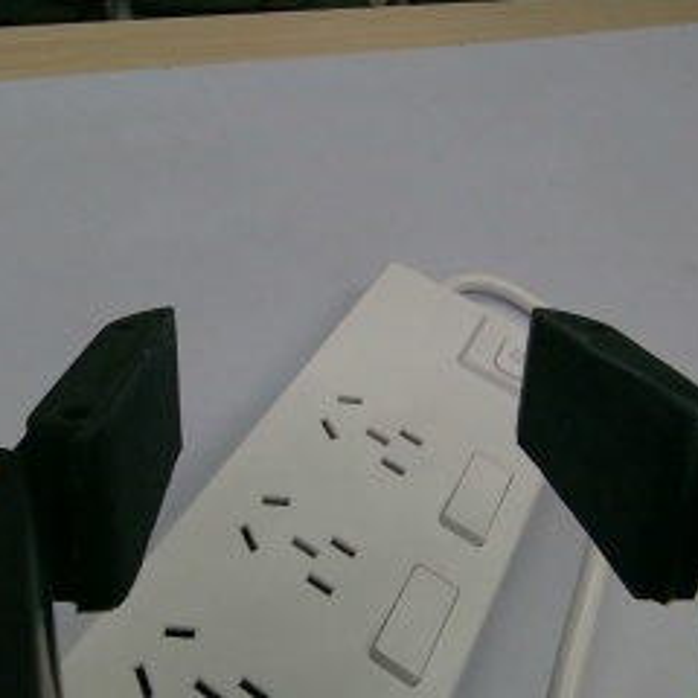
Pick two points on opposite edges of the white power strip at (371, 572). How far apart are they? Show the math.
Actual size: about 8.6 cm
Edges: (231, 457), (469, 652)
Apparent size = sqrt((469 - 231)^2 + (652 - 457)^2) = 308 px
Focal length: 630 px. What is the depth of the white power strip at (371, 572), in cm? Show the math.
Depth = focal length * actual size / apparent size = 630 * 8.6 / 308 = 17.6 cm
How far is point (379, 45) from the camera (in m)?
0.413
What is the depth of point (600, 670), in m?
0.191
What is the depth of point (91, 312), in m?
0.250
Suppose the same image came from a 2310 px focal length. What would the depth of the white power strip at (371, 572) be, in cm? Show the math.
Depth = focal length * actual size / apparent size = 2310 * 8.6 / 308 = 64.5 cm
